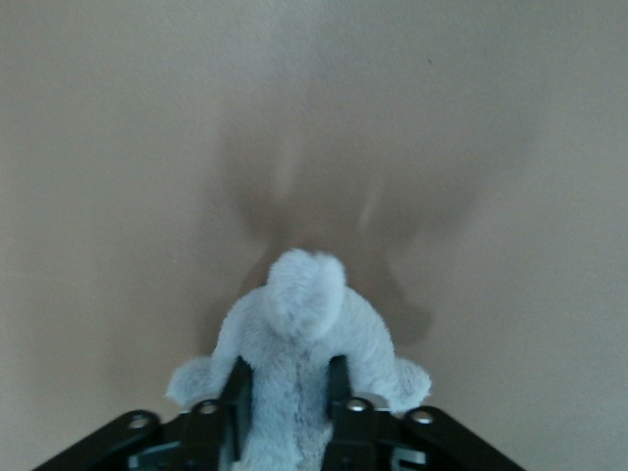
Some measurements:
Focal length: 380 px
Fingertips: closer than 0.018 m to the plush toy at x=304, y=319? Nope
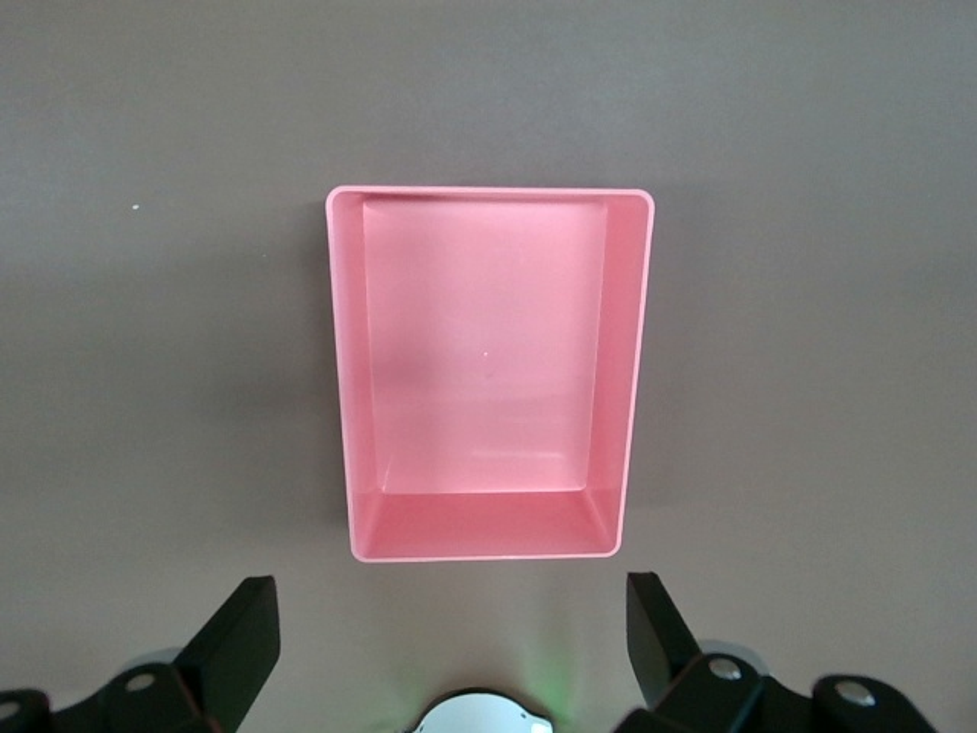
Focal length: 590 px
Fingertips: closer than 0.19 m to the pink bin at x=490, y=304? Nope
